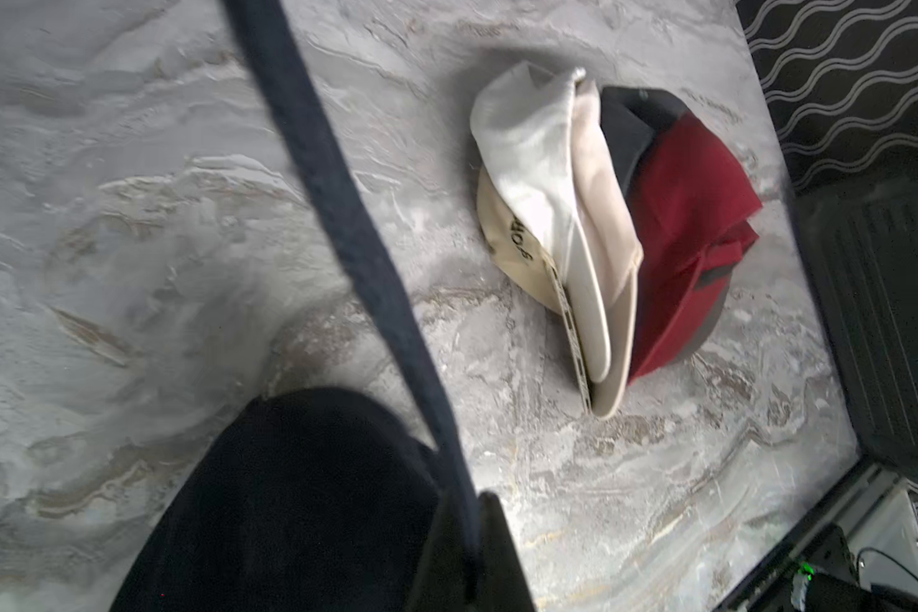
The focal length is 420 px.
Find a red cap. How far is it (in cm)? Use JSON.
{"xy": [691, 201], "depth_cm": 29.1}
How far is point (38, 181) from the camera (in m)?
0.256
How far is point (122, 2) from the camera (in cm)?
28.9
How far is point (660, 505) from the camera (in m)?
0.424
